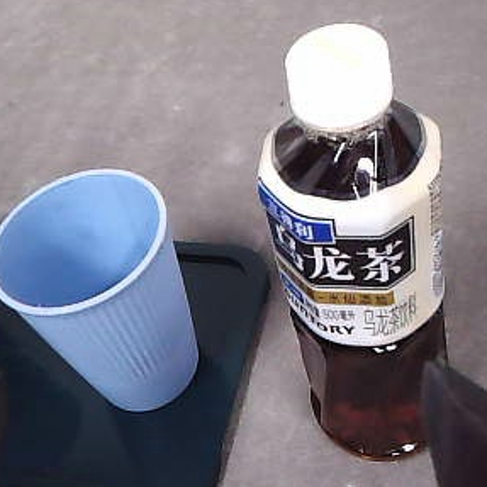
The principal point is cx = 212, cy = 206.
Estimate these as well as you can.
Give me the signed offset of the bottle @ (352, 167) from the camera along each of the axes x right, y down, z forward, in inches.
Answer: (1.7, -0.5, 9.1)
